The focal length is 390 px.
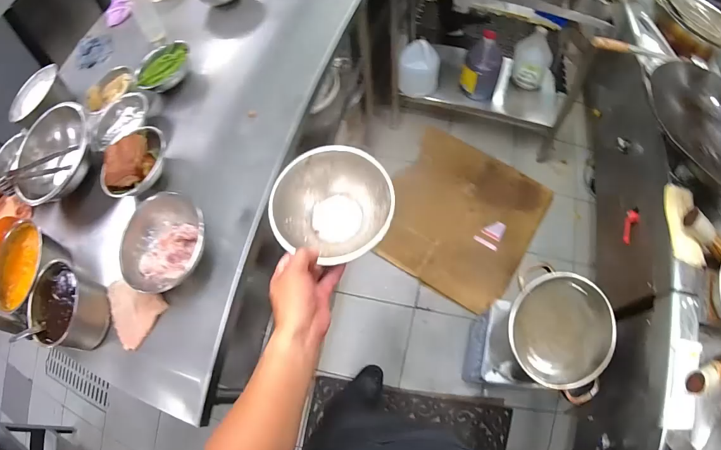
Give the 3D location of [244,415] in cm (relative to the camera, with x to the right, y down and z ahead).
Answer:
(-12.9, 20.3, 37.2)

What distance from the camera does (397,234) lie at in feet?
5.045

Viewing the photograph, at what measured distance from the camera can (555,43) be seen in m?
1.343

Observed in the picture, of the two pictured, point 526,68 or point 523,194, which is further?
point 523,194

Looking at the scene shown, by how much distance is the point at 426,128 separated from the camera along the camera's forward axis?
1.705m

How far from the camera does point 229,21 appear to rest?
89.0 cm

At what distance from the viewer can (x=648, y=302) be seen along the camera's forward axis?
2.214 ft

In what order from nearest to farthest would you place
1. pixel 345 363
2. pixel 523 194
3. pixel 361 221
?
pixel 361 221 → pixel 345 363 → pixel 523 194

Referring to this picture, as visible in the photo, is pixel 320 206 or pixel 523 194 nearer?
pixel 320 206

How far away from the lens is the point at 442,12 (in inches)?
69.98

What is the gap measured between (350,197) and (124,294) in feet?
1.421

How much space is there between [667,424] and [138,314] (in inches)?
38.50

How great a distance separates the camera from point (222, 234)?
2.121ft

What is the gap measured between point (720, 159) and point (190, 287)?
1212 millimetres

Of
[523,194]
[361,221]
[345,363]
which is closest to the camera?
[361,221]

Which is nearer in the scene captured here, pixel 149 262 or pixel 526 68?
pixel 149 262

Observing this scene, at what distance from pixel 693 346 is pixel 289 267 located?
0.752 metres

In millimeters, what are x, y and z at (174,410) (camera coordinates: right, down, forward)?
(-319, 303, 545)

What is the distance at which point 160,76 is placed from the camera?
75.3 cm

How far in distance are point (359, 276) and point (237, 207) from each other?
2.897ft

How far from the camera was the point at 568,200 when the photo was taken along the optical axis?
1.501 metres

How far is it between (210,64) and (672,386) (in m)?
1.205

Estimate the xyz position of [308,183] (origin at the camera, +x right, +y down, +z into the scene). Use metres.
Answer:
(-0.079, -0.064, 0.593)
